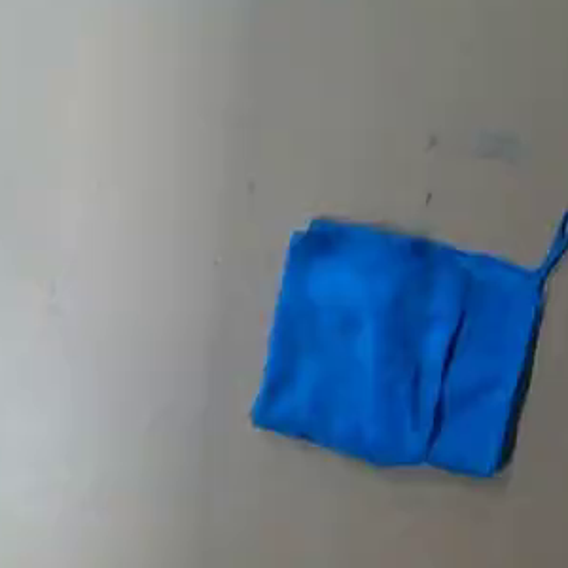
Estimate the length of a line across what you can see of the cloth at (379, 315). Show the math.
Physical span ~ 17.0 cm
Edge pixels: (280, 293), (533, 350)
Span in pixels = sqrt((533 - 280)**2 + (350 - 293)**2) = 259 px
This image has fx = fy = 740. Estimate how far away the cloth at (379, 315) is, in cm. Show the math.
Distance = focal length * physical span / span in pixels = 740 * 17.0 / 259 = 48.6 cm
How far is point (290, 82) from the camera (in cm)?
47.6
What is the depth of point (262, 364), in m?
0.500
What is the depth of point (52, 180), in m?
0.493
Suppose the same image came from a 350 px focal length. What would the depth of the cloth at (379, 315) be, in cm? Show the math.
Distance = focal length * physical span / span in pixels = 350 * 17.0 / 259 = 23.0 cm
